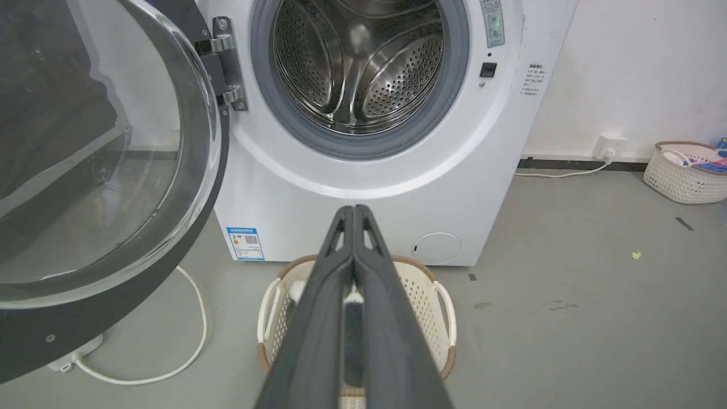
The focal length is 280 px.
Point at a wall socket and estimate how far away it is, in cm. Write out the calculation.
Position in the image: (611, 141)
Endpoints: (596, 141), (622, 153)
Apparent span = sqrt((622 - 596)^2 + (153 - 141)^2) = 29 px
True span ≈ 11.2 cm
Distance from the camera = focal length * true span / apparent span = 280 * 11.2 / 29 = 108.1 cm
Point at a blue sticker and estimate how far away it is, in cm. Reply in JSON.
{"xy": [243, 234], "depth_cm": 63.5}
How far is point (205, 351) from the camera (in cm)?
54.3
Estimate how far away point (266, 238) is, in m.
0.64
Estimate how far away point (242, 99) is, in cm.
46.8
